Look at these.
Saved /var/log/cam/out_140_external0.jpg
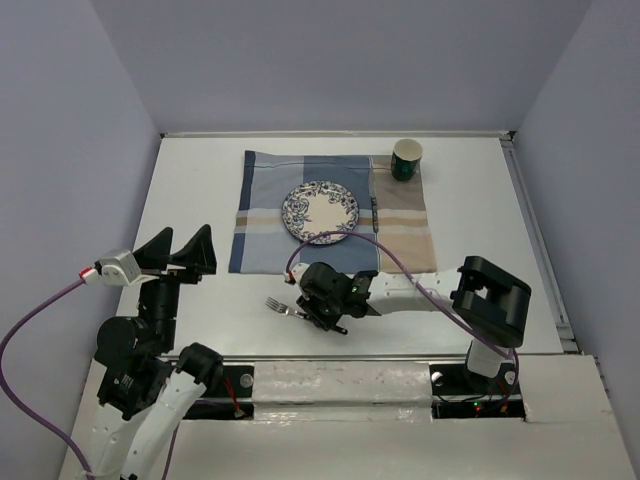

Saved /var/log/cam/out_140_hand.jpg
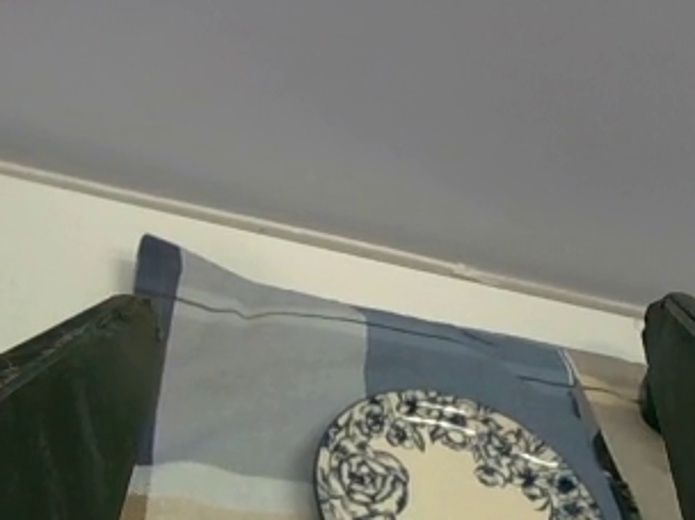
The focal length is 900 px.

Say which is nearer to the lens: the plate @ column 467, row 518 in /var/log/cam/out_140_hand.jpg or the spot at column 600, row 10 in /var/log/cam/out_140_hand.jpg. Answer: The plate @ column 467, row 518 in /var/log/cam/out_140_hand.jpg
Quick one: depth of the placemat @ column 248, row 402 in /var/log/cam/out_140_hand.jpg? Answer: 63.0 cm
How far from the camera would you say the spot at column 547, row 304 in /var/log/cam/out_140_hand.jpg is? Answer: 88.8 cm
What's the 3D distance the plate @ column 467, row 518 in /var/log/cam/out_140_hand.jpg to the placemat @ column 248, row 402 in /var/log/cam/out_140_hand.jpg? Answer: 16.9 cm
